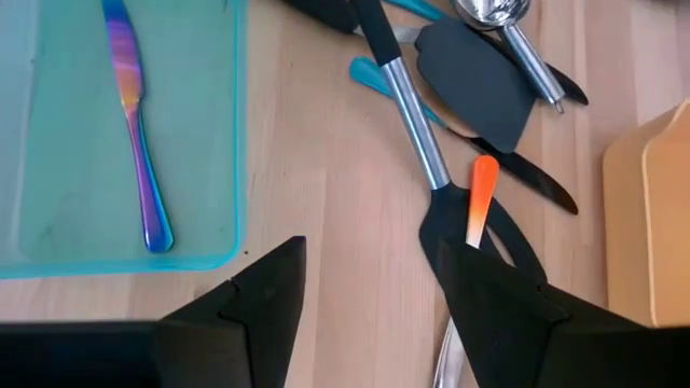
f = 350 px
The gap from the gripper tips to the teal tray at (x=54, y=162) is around 29.3 cm.
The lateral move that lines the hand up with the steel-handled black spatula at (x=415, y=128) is 4.3 cm to the right.
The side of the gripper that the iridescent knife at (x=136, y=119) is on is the left.
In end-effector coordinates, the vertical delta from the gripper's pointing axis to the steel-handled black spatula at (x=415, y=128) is 0.8 cm up.
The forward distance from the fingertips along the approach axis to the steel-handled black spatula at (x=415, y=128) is 16.9 cm.
